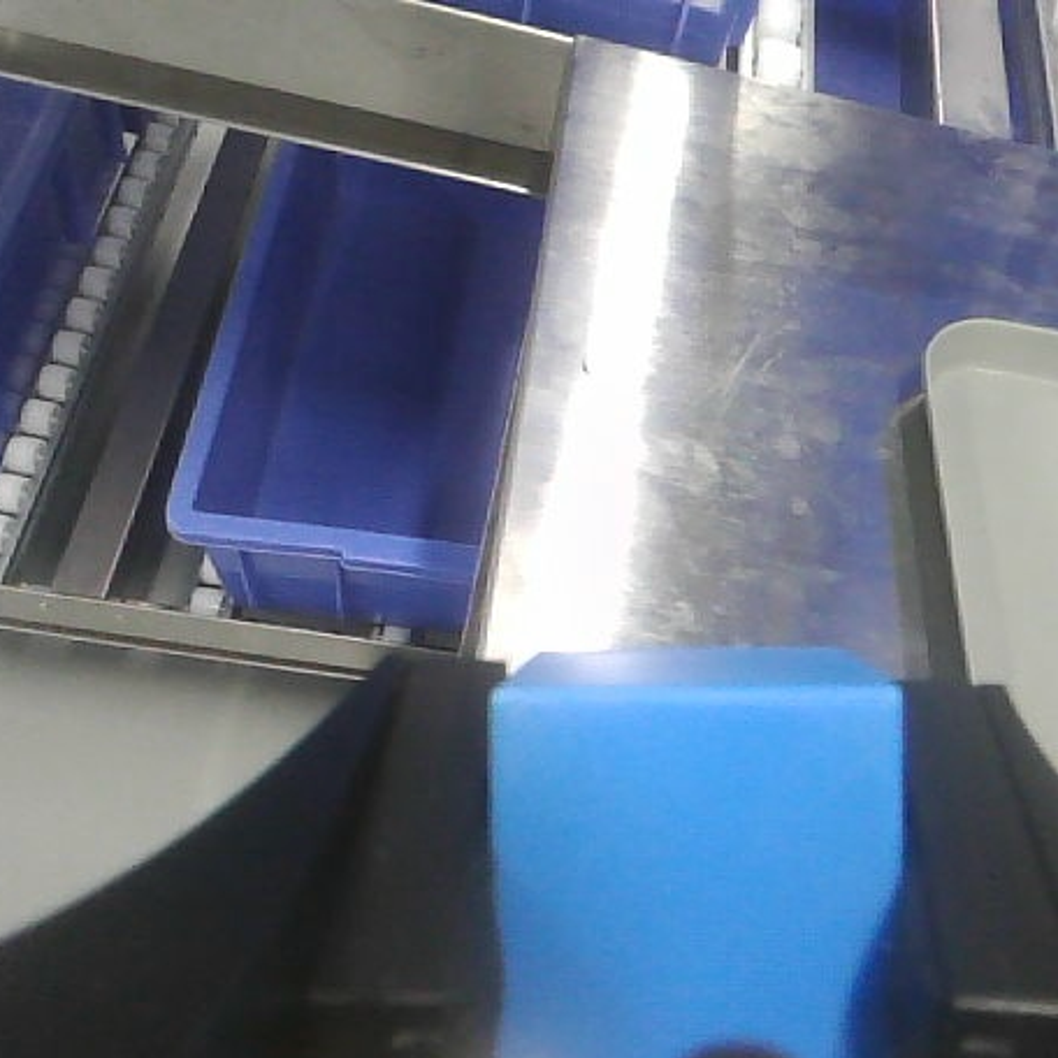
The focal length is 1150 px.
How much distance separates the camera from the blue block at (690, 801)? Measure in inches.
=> That's 4 in.
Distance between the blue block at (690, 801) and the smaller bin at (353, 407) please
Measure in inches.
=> Close to 40 in.
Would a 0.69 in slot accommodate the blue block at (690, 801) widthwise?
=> No.
